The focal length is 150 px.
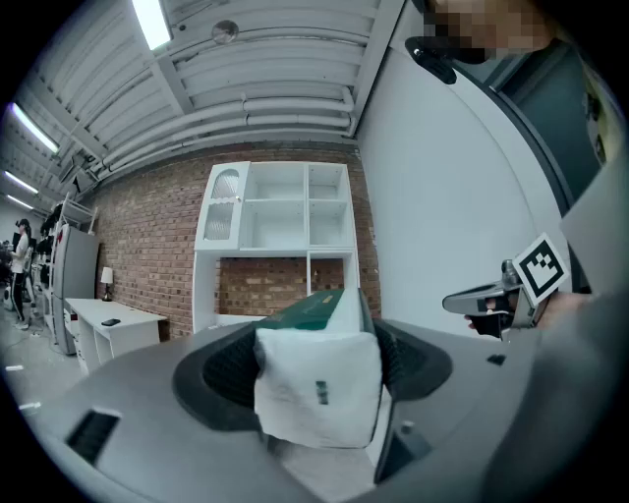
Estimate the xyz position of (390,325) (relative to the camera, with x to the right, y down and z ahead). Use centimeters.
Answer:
(4.3, 4.3, 7.5)

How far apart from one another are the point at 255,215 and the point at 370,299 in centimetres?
111.2

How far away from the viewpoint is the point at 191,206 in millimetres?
1101

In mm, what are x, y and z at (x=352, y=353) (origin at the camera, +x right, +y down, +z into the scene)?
(19, 52, 66)

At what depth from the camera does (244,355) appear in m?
0.07

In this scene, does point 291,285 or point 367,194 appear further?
point 367,194

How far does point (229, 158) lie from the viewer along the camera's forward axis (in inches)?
49.31

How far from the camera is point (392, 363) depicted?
0.06 metres

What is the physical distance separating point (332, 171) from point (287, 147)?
2.322ft

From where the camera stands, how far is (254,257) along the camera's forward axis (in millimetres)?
1092

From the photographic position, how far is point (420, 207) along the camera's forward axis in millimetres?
735

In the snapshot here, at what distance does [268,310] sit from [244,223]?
644mm

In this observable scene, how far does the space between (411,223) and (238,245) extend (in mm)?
1044

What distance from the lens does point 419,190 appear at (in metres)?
0.73

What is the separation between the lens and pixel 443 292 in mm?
580

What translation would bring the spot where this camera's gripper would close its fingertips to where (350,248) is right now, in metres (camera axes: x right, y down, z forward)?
(0.199, -0.074, 0.764)

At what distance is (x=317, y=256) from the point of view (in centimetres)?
96.9

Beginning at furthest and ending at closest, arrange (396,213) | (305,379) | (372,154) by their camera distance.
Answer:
1. (372,154)
2. (396,213)
3. (305,379)

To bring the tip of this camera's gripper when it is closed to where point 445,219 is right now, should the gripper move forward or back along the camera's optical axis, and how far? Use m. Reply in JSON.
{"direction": "forward", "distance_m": 0.464}

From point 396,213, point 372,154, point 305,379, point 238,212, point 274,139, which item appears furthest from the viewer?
point 274,139

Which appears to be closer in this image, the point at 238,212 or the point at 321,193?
the point at 238,212

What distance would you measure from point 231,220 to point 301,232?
19.56 inches

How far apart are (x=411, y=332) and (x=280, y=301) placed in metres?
1.08

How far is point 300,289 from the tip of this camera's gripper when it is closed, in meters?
1.00

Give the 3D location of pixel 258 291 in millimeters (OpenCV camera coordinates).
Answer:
(-425, 298, 1046)

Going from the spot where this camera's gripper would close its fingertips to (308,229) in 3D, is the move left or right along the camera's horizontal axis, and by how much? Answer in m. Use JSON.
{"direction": "left", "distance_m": 0.054}

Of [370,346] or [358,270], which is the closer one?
[370,346]
